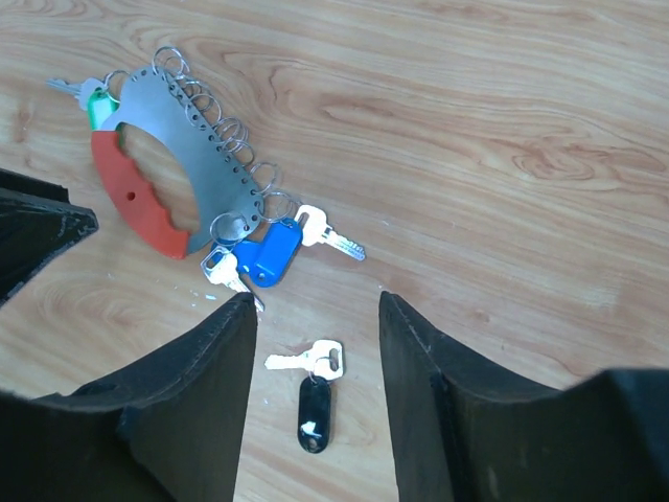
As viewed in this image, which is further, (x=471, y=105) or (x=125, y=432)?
(x=471, y=105)

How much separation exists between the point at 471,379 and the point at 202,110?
0.289 m

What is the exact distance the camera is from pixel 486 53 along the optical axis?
0.927 ft

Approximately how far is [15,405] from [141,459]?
2.3 centimetres

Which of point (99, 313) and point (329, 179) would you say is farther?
point (99, 313)

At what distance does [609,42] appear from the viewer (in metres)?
0.271

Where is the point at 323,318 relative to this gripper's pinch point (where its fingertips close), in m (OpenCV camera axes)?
(0.004, 0.026, 0.141)

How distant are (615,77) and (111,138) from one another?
1.086 ft

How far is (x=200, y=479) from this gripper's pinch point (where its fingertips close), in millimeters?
74

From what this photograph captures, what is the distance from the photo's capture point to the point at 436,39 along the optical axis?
0.288 m

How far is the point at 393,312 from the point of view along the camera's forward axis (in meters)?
0.120

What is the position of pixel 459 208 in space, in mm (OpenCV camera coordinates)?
(77, -26, 280)

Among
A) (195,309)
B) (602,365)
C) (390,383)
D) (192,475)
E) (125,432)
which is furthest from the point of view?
(195,309)

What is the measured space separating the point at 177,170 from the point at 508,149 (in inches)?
8.70

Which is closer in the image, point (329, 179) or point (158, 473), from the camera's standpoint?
point (158, 473)

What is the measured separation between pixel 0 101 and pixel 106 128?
10.5 cm

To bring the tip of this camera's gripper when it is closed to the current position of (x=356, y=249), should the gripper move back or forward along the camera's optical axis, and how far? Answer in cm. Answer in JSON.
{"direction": "forward", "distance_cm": 13.9}

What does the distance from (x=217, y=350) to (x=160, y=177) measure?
253mm

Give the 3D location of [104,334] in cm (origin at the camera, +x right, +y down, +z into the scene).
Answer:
(-16.6, 6.0, 31.6)

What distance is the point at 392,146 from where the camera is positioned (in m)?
0.289

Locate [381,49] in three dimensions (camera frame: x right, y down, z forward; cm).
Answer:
(3.0, -13.2, 29.4)

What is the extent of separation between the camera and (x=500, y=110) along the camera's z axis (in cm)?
27.9

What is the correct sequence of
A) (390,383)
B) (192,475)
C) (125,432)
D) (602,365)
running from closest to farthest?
(125,432) → (192,475) → (390,383) → (602,365)

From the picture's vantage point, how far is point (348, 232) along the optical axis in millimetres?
291

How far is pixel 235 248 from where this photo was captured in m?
0.298

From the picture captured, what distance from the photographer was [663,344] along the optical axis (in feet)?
0.845

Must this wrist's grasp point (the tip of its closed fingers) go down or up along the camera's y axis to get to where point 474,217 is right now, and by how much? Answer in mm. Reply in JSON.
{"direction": "up", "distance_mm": 38}
